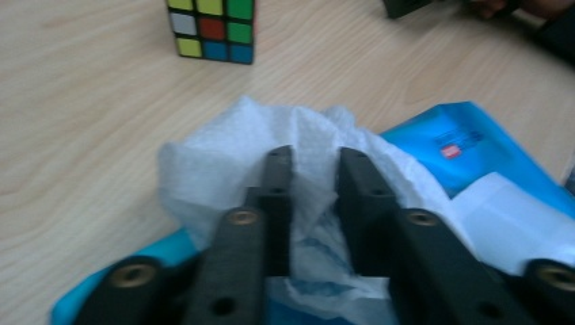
<question>Need depth of the blue wipe pack near column 476, row 144 from the camera. Report lengths in cm.</question>
<answer>About 13.4 cm</answer>
<question>Estimate the true distance between the white wipe near column 224, row 155 and the blue wipe pack near column 476, row 144. Report lengths in cm.</question>
<answer>About 11.3 cm</answer>
<question>Say the depth of the spot at column 126, row 44. Report lengths in cm.</question>
<answer>About 21.5 cm</answer>
